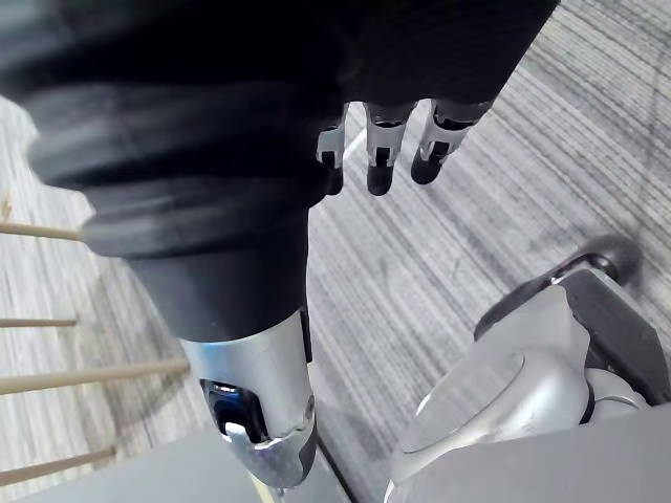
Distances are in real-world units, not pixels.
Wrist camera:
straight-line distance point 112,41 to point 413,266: 45.4 cm
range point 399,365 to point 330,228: 24.5 cm
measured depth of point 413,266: 46.3 cm
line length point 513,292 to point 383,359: 19.9 cm
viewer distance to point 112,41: 3.6 cm
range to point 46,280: 108.7 cm
